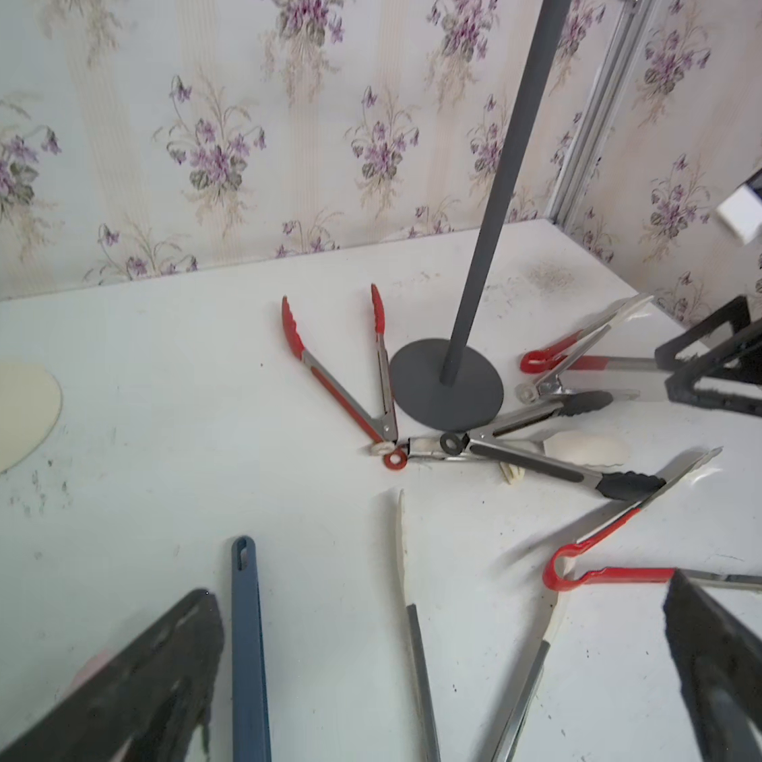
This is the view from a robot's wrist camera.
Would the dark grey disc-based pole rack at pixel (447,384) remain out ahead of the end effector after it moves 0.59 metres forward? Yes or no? no
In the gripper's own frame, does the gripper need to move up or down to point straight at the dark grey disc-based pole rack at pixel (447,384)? down
